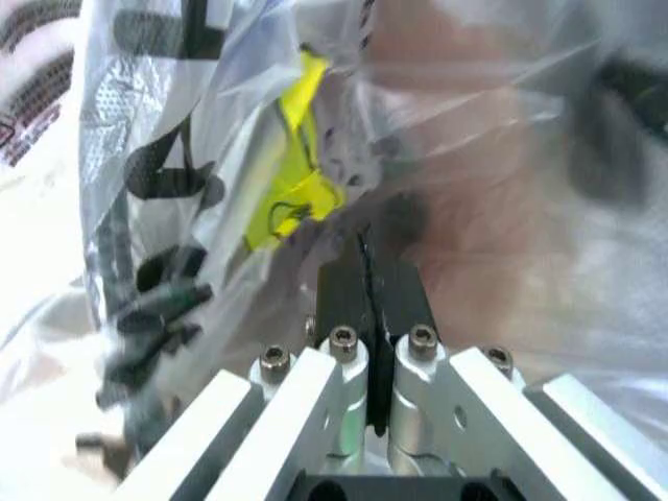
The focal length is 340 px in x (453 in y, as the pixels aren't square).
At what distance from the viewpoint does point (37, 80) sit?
0.25 metres

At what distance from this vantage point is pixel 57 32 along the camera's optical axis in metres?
0.24

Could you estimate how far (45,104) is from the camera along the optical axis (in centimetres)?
25.8

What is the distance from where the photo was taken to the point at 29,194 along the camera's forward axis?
0.881ft

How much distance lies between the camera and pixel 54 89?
0.850 ft

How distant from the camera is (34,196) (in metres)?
0.27

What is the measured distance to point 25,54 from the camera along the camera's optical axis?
234 mm

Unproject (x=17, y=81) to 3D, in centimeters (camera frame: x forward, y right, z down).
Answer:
(23.6, -22.1, -9.0)

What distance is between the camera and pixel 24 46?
231 mm

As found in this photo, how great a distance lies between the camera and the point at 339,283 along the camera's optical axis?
116mm
